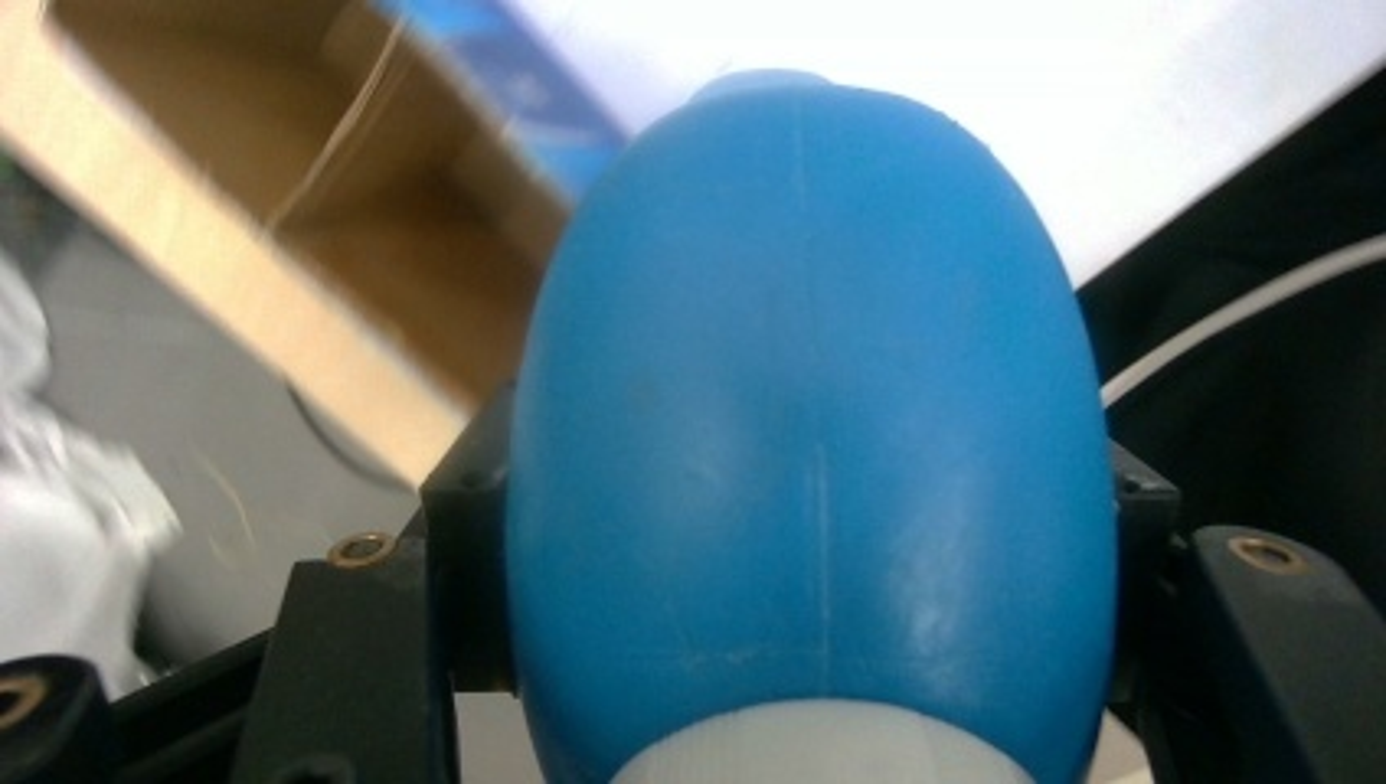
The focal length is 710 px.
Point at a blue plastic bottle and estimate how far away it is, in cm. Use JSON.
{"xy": [812, 481], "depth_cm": 6.2}
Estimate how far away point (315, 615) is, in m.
0.06
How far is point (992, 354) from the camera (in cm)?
6.6
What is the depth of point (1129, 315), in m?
0.48
